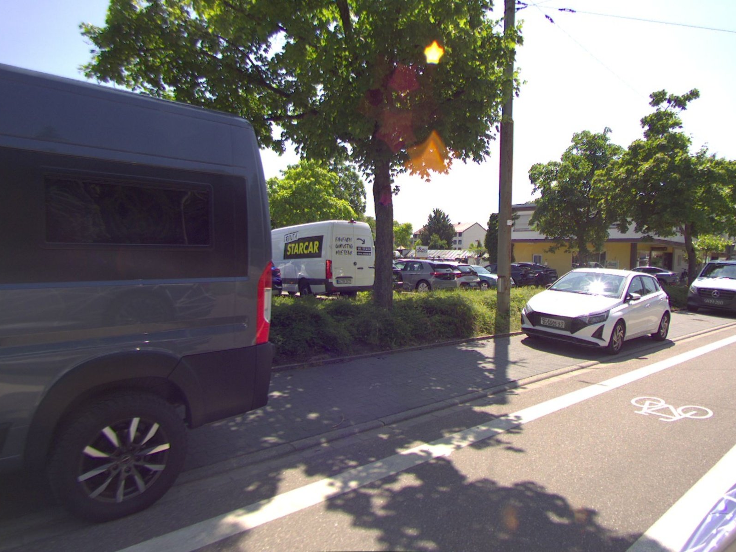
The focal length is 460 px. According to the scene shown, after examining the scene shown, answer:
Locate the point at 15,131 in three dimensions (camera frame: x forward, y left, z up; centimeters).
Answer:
(233, 180, 71)

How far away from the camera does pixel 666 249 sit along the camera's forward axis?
141ft

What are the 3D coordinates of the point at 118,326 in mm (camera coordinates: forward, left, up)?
(2673, 1452, -284)

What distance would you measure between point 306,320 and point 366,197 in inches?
1680

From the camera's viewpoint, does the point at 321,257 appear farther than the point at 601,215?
No

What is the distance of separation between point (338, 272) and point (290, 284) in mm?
2620

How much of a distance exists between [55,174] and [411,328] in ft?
20.7

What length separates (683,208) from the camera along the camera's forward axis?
61.6 feet

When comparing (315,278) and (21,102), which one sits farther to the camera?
(315,278)

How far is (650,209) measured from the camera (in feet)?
68.2

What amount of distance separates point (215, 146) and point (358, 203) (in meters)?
46.7

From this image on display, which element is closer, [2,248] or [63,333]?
[2,248]

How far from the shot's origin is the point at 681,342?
31.7 feet

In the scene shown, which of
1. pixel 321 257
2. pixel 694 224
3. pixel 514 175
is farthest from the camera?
pixel 694 224

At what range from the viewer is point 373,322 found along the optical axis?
770cm

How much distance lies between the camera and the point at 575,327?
804 centimetres

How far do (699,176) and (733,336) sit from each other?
10.5 metres

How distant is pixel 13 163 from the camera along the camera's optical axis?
231 cm

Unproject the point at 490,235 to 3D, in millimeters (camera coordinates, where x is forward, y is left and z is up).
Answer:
(48835, -13131, 4159)

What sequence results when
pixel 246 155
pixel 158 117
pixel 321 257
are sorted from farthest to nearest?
pixel 321 257 → pixel 246 155 → pixel 158 117

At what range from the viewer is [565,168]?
26.2m

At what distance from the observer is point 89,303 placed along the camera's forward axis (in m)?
2.56

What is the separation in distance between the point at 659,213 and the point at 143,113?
21.6m
